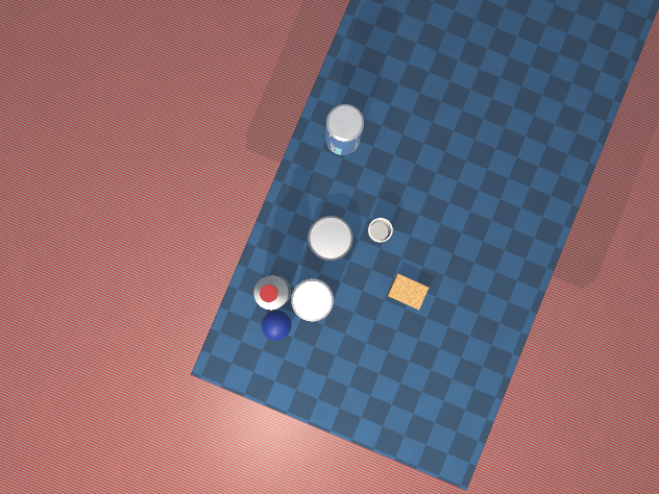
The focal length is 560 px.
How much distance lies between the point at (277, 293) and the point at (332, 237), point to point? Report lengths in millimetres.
172

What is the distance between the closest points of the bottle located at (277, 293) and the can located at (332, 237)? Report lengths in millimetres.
74

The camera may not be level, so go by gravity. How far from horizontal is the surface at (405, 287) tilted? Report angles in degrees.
0

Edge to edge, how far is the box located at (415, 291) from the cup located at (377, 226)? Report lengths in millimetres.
67

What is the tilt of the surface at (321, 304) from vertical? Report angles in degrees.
90

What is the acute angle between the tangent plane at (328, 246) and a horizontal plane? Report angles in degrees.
0

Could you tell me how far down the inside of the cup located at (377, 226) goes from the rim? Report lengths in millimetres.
31

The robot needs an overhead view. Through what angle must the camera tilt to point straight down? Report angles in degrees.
3

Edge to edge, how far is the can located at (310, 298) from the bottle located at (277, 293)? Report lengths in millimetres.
7

